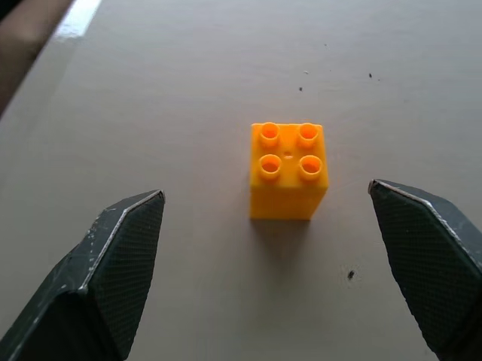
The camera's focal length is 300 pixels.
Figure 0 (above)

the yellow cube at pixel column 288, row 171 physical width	3.2 cm
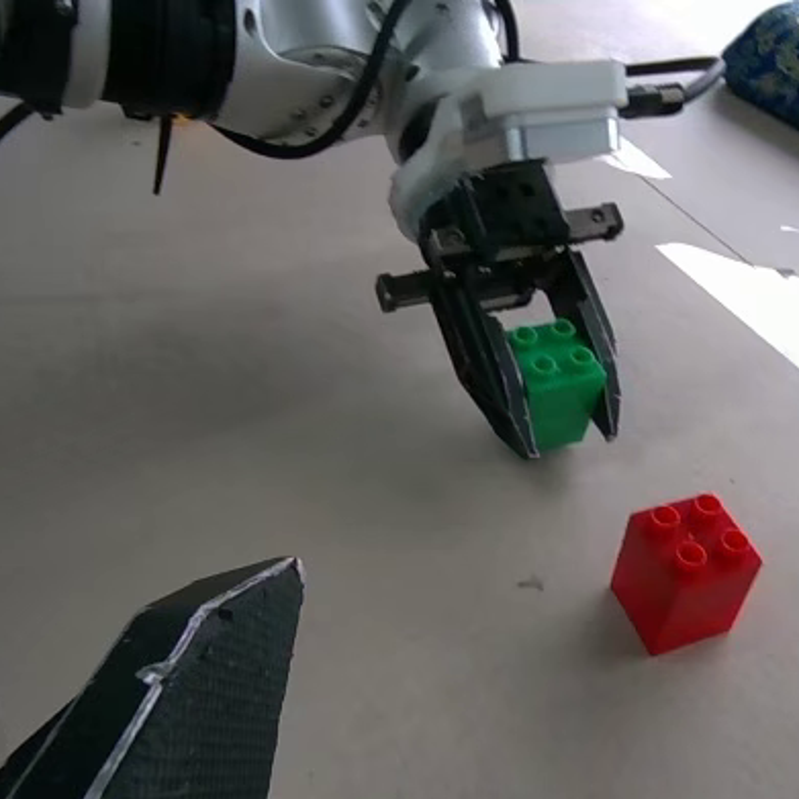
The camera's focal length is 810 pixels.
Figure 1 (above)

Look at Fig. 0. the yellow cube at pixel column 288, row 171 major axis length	4.8 cm
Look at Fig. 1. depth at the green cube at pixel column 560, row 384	26.8 cm
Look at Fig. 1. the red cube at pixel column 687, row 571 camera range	21.7 cm
